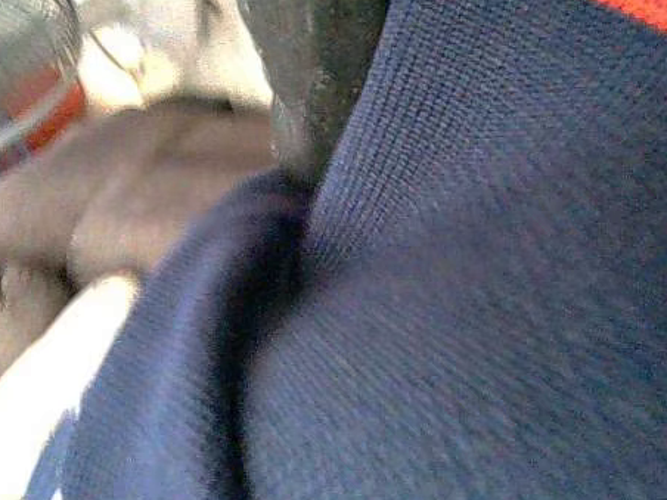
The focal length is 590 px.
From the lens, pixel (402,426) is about 48mm away.
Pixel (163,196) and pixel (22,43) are 201mm apart.
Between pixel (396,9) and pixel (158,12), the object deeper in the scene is pixel (158,12).
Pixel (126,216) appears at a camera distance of 652mm.
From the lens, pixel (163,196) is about 661mm away.
